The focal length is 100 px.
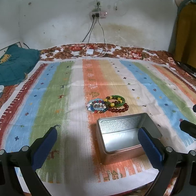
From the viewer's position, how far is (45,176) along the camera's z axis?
0.491 ft

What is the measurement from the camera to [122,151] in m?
0.166

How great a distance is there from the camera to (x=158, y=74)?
672 mm

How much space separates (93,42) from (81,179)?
1.210 metres

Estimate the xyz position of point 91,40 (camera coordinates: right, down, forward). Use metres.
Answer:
(-0.071, -0.669, 1.021)

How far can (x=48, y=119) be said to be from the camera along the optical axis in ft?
0.970

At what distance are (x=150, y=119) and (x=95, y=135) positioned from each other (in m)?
0.159

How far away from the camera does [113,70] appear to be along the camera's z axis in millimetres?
652

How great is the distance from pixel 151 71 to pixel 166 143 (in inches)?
24.60

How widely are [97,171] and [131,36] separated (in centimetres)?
131.6

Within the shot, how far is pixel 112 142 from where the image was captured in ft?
0.822

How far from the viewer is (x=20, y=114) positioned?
0.298 m

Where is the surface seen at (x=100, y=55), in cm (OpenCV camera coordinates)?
(2.1, -41.2, 89.3)

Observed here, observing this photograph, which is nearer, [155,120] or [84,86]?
[155,120]

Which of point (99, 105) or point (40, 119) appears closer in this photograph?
point (40, 119)

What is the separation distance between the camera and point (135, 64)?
785 mm

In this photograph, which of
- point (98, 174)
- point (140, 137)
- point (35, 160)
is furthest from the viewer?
point (98, 174)
